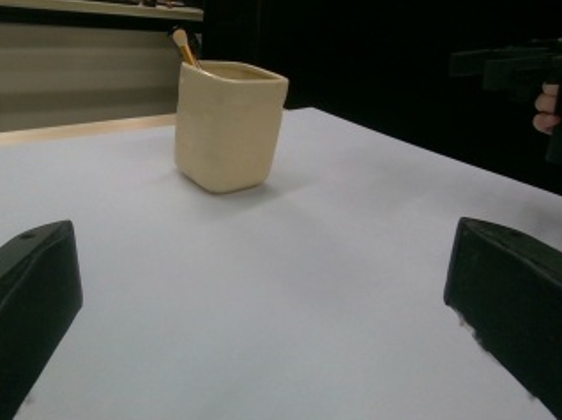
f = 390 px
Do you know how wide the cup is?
About 9.6 centimetres.
